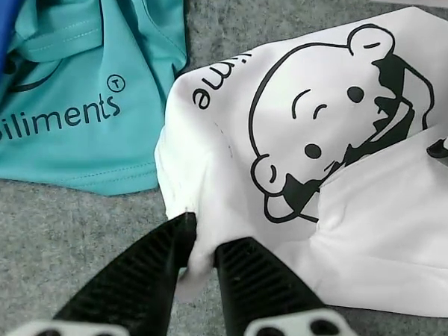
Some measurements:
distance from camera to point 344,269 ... 23.0 cm
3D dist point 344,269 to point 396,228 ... 4.4 cm
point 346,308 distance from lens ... 23.4 cm
